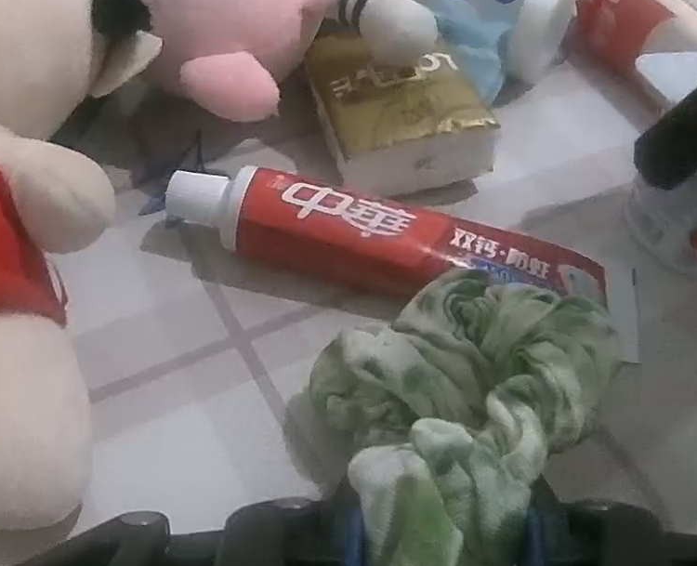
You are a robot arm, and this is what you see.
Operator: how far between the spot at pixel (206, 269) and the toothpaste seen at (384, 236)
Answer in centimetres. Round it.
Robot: approx. 6cm
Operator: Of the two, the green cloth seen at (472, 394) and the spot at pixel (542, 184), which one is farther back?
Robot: the spot at pixel (542, 184)
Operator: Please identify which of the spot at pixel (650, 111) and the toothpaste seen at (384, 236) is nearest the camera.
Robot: the toothpaste seen at (384, 236)
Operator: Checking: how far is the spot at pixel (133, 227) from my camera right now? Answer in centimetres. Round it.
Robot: approx. 23cm
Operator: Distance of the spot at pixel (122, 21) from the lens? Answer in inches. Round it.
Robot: approx. 8in
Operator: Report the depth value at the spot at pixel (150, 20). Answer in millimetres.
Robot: approx. 218mm
